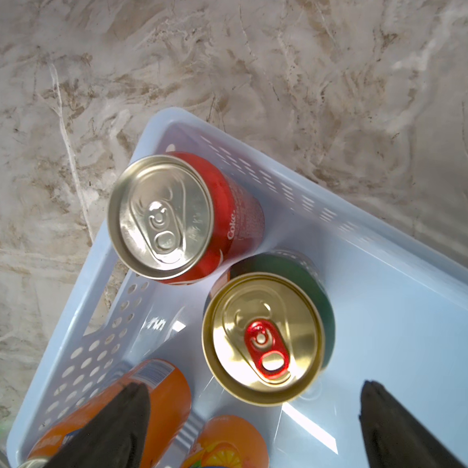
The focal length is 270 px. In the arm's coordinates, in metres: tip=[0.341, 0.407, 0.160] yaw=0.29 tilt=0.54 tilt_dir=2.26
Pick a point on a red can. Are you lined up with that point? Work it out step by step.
Red can: pixel (186, 221)
Going straight down, the gripper lands at: (269, 367)
Offset right in the picture ~ -0.039 m
Offset up in the picture ~ 0.060 m
Picture right, in the arm's axes = (cos(yaw), sin(yaw)) = (cos(0.29), sin(0.29)) = (0.958, 0.286)
Picture up, in the arm's axes = (-sin(yaw), cos(yaw)) = (-0.286, 0.958)
Move = offset right * picture right + offset up * picture up = -0.039 * (0.958, 0.286) + 0.060 * (-0.286, 0.958) = (-0.055, 0.046) m
New position = tip + move = (0.341, 0.407) + (-0.055, 0.046) = (0.286, 0.453) m
Distance to move = sqrt((-0.055)**2 + 0.046**2) = 0.072 m
Lined up (within 0.02 m)? 0.072 >= 0.02, so no
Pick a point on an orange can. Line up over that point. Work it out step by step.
Orange can: pixel (226, 458)
Going straight down, the gripper lands at: (269, 367)
Offset right in the picture ~ -0.039 m
Offset up in the picture ~ -0.083 m
Picture right, in the arm's axes = (cos(yaw), sin(yaw)) = (cos(0.29), sin(0.29)) = (0.958, 0.286)
Picture up, in the arm's axes = (-sin(yaw), cos(yaw)) = (-0.286, 0.958)
Move = offset right * picture right + offset up * picture up = -0.039 * (0.958, 0.286) + (-0.083) * (-0.286, 0.958) = (-0.014, -0.091) m
New position = tip + move = (0.341, 0.407) + (-0.014, -0.091) = (0.327, 0.316) m
Distance to move = sqrt((-0.014)**2 + (-0.091)**2) = 0.092 m
Lined up before moving (within 0.02 m)? 0.092 >= 0.02, so no
